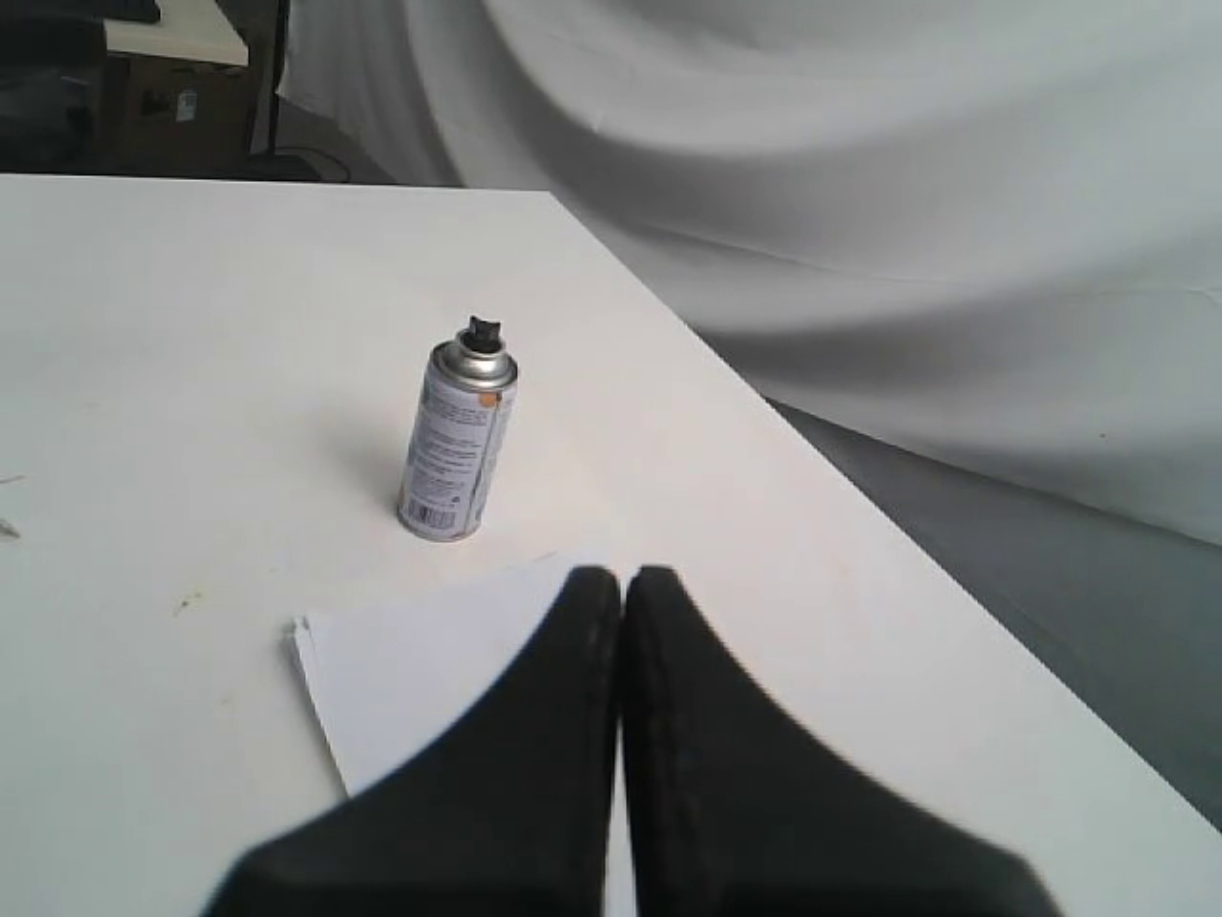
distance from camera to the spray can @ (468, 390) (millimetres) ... 570
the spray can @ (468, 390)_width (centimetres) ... 5
